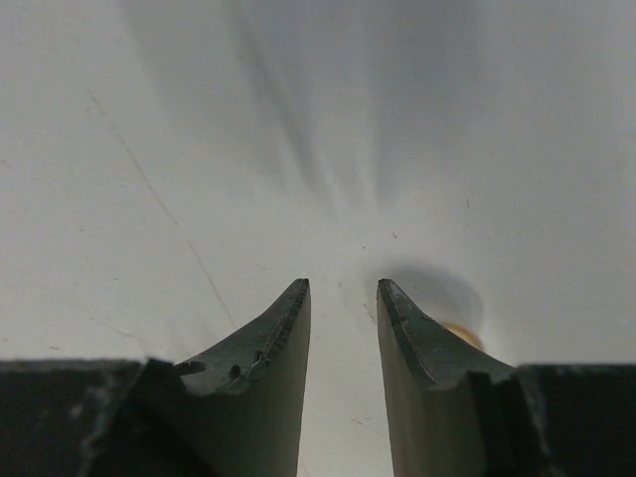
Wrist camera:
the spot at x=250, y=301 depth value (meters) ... 0.201
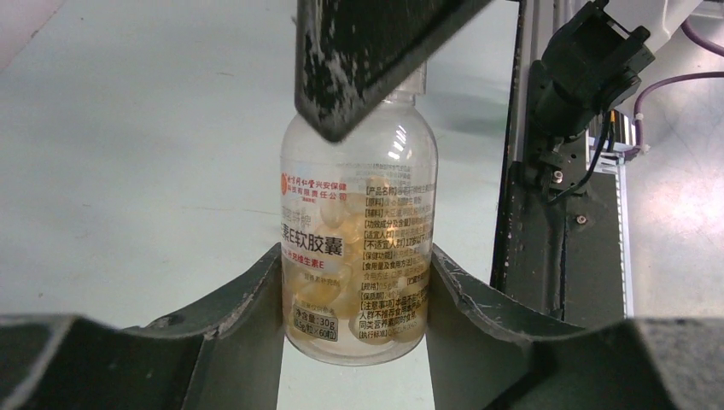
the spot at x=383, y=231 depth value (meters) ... 0.102
